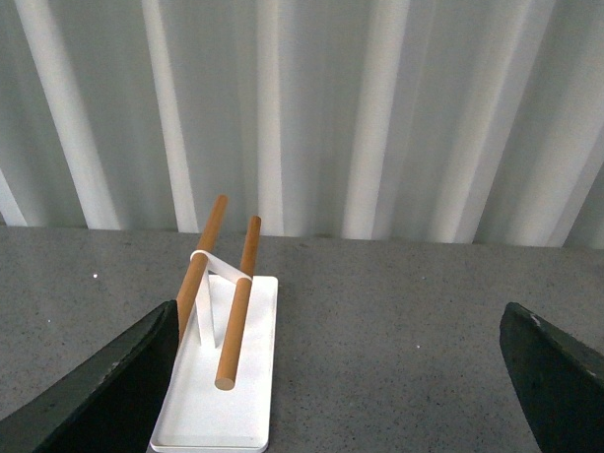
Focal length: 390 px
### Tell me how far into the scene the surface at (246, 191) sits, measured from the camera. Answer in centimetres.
Around 68.5 cm.

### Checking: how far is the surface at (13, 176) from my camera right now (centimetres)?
Roughly 61.9 cm from the viewpoint.

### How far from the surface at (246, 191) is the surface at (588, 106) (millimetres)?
Just about 530 mm.

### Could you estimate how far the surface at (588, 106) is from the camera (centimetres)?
55.9 cm from the camera.

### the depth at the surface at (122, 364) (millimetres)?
Its depth is about 73 mm.

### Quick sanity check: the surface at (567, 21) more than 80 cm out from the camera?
No

